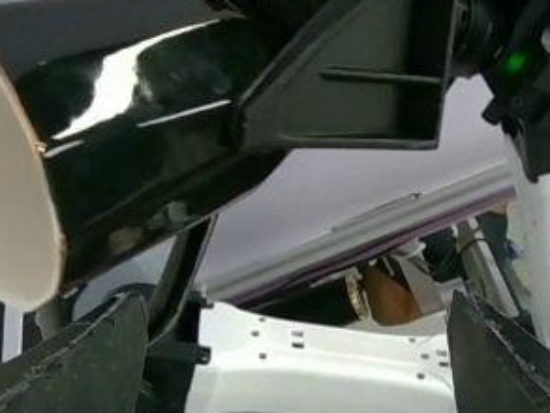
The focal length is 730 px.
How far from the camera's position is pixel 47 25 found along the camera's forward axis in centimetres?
18.5

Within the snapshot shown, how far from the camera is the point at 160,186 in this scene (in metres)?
0.199

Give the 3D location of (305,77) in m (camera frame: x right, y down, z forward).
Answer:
(0.010, -0.039, 0.225)

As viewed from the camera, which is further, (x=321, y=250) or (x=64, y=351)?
(x=321, y=250)

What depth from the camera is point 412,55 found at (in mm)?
253

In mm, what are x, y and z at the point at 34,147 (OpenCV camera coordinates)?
(-54, -13, 171)

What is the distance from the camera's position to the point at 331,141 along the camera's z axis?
0.772ft

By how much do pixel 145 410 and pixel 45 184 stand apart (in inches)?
12.10

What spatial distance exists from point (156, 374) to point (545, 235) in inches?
9.49

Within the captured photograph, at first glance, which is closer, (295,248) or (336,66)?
(336,66)

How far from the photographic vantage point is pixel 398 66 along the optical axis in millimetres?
253

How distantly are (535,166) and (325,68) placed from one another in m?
0.181

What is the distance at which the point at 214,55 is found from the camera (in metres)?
0.210

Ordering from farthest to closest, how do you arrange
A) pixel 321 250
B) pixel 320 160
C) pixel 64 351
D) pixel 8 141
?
pixel 321 250 → pixel 320 160 → pixel 8 141 → pixel 64 351

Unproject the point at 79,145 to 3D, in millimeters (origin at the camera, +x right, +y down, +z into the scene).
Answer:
(-46, -14, 178)

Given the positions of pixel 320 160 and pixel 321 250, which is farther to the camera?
pixel 321 250

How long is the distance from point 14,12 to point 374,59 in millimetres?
114

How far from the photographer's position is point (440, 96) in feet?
0.825

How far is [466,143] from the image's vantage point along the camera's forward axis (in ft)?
2.579

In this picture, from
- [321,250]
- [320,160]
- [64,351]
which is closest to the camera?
[64,351]

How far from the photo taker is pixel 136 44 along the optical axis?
0.635ft

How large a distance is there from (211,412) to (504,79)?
0.876ft

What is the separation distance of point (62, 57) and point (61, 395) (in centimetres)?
10.0
